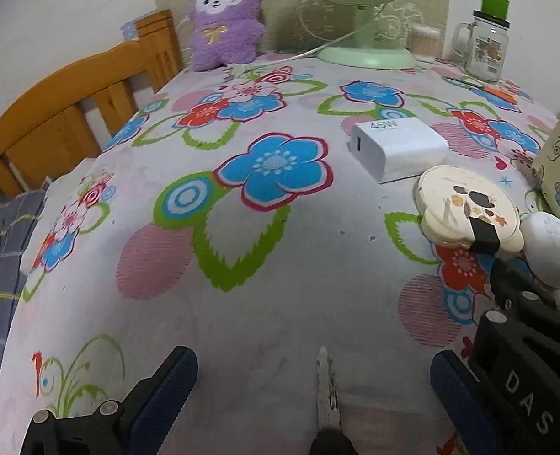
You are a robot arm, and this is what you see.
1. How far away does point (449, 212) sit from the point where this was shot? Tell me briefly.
0.142 meters from the camera.
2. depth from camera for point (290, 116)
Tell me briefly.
Around 0.256 meters.
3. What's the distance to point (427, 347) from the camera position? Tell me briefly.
Somewhere near 0.103 meters.
